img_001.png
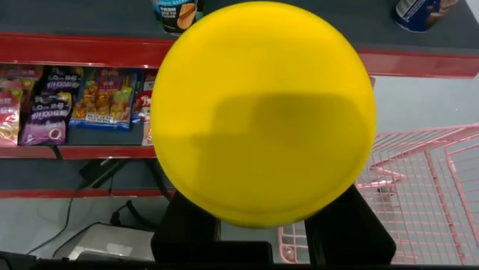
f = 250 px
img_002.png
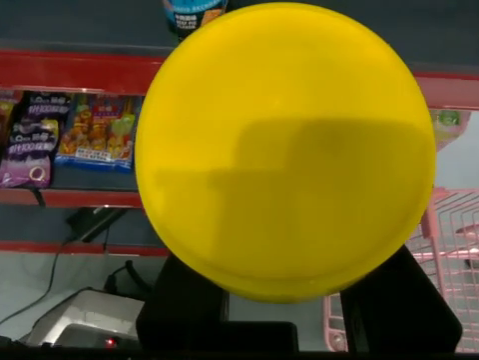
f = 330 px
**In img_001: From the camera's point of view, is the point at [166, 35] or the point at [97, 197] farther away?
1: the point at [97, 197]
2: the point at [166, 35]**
1

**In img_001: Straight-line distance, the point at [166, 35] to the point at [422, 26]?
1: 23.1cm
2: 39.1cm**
2

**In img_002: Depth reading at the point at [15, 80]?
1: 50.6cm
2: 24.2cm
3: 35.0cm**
3

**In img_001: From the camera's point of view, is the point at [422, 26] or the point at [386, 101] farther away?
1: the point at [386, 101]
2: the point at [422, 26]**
1

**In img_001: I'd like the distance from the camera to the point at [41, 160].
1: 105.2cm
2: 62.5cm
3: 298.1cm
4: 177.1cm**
1

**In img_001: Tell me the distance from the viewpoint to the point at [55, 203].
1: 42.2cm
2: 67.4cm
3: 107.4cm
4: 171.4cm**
3

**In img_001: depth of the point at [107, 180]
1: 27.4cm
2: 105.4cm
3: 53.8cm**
2

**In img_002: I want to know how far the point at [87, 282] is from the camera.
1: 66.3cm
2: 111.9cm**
2

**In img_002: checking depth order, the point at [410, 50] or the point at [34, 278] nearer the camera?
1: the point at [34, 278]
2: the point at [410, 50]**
2

